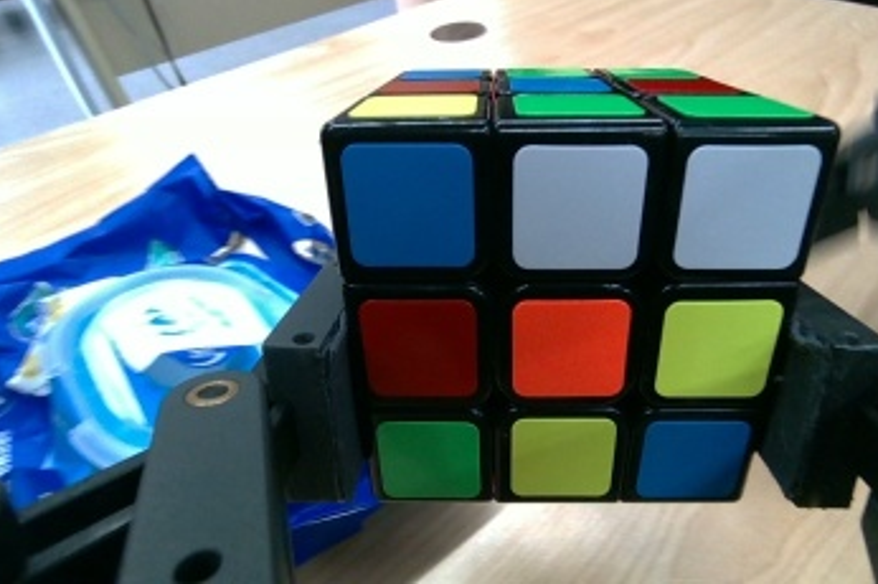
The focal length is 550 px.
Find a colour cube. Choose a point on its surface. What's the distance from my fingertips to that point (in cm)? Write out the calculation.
Where the fingertips would meet: pixel (538, 289), depth ~ 11.2 cm
Colour cube: pixel (574, 206), depth ~ 6.5 cm
Forward = object depth - fingertip depth = 6.5 - 11.2 = -4.7 cm
Right of the fingertips ~ 0.0 cm
Down from the fingertips ~ -1.1 cm
Total distance = sqrt(forward**2 + right**2 + down**2) = sqrt((-4.7)**2 + 0.0**2 + (-1.1)**2) = 4.8 cm
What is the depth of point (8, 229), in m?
0.300
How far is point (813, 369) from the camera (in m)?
0.065
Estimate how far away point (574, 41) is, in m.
0.435
